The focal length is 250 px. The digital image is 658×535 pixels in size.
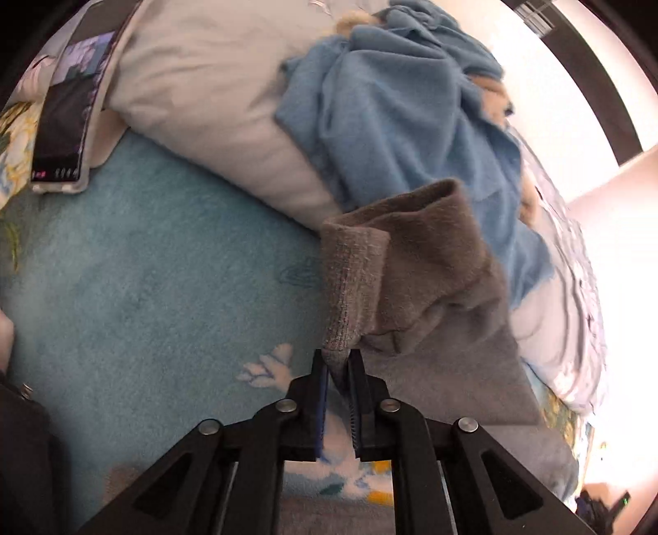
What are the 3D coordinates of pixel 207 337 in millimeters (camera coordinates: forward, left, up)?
(117, 65, -25)

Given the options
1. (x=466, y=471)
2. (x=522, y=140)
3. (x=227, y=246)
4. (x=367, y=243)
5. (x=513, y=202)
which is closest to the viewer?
(x=466, y=471)

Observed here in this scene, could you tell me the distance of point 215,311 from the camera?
0.123m

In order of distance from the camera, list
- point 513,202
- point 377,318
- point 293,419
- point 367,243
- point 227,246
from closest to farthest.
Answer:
1. point 293,419
2. point 367,243
3. point 377,318
4. point 227,246
5. point 513,202

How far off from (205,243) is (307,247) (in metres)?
0.062

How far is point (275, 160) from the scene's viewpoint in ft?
0.385

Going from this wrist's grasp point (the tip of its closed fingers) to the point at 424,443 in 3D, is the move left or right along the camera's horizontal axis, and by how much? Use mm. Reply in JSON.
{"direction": "right", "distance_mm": 24}

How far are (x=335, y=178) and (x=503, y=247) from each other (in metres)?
0.132

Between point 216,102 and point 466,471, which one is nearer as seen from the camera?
point 466,471

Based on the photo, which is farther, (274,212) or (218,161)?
(274,212)

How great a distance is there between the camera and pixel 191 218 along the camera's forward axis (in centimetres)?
12.8

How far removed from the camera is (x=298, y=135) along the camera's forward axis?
0.359 ft

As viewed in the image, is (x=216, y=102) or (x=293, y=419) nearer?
(x=293, y=419)

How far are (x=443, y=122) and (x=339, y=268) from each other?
0.105 m

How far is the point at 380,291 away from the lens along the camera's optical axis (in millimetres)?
106

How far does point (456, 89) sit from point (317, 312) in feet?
0.529

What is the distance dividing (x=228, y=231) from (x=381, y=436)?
0.424 ft

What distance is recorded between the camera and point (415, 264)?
10.5 centimetres

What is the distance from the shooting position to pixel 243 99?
3.99 inches

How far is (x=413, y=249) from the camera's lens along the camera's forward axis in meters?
0.103

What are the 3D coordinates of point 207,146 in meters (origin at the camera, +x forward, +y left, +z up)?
(0.110, 0.069, 0.079)

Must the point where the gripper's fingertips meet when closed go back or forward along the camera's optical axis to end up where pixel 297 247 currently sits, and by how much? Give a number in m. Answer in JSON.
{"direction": "forward", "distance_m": 0.021}

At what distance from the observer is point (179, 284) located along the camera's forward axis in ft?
0.384

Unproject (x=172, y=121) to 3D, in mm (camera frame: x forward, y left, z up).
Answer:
(98, 90, 95)

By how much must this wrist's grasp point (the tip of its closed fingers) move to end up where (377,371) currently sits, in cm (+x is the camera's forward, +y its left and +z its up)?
(1.4, -2.7, -1.4)

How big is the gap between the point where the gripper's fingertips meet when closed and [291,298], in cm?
3.9

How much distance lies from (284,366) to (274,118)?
5.21 inches
